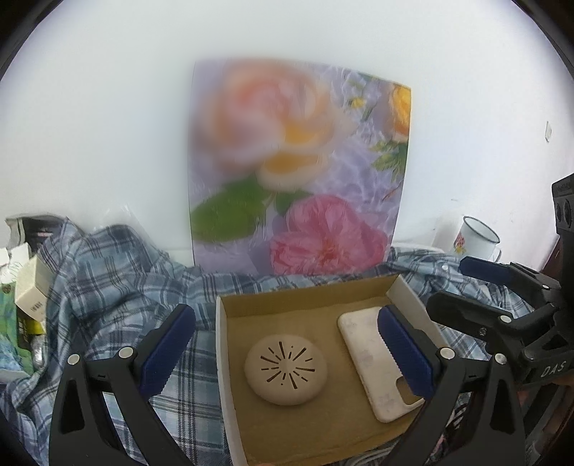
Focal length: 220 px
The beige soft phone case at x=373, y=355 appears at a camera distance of twenty centimetres.
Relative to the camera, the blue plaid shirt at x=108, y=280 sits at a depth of twenty centimetres.
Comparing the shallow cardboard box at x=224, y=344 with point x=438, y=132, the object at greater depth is point x=438, y=132.
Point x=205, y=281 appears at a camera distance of twenty-six centimetres.
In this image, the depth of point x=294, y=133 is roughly twenty-four centimetres.
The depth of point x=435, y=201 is thirty-eight centimetres.
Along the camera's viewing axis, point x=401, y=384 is seventeen centimetres out.
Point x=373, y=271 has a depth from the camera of thirty-two centimetres.
